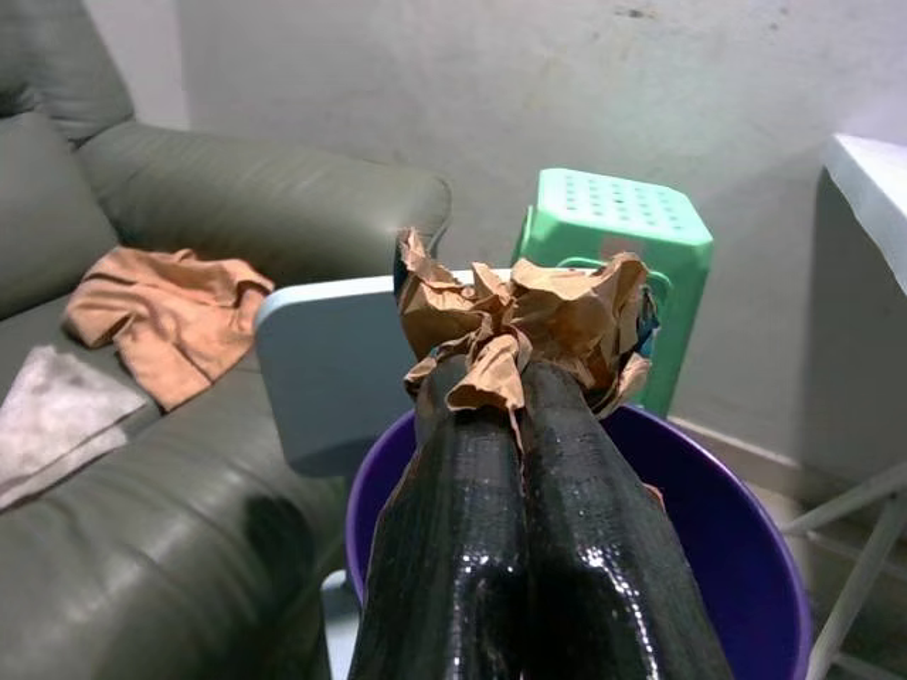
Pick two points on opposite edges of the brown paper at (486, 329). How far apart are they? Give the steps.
Physical span ~ 5.0 cm
Edge pixels: (402, 321), (634, 345)
Span in pixels = sqrt((634 - 402)**2 + (345 - 321)**2) = 233 px
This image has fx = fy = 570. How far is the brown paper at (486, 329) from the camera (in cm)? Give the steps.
Distance = focal length * physical span / span in pixels = 570 * 5.0 / 233 = 12.2 cm
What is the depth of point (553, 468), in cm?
6.6
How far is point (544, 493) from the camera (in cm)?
6.4
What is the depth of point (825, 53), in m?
0.89
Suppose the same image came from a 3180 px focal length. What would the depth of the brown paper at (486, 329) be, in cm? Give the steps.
Distance = focal length * physical span / span in pixels = 3180 * 5.0 / 233 = 68.2 cm
